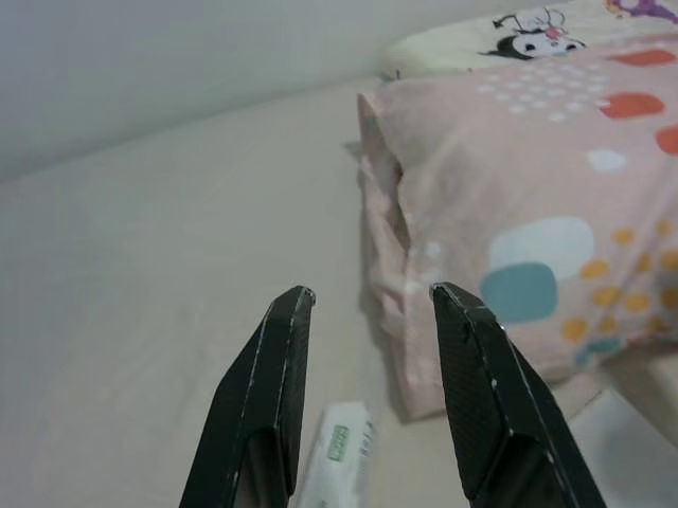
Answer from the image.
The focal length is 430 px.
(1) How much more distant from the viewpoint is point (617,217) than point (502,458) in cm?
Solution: Roughly 22.7cm.
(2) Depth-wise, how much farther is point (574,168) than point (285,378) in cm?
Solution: Estimated 24.9cm.
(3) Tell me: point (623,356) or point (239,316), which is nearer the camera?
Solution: Closer: point (623,356)
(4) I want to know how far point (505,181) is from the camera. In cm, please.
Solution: It's 33.7cm away.
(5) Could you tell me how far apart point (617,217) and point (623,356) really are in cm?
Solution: They're about 13.2cm apart.
